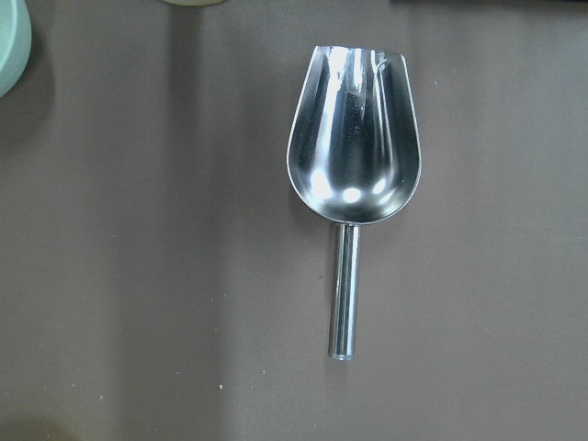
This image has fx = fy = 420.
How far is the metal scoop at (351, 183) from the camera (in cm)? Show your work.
Actual span ≈ 23.2 cm
Edges: (336, 358), (364, 49)
Span in pixels = √((364 - 336)² + (358 - 49)²) = 310 px
Distance from the camera = focal length × actual span / span in pixels = 420 × 23.2 / 310 = 31.4 cm
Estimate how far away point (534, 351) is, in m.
0.35
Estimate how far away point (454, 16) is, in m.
0.34
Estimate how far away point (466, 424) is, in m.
0.35
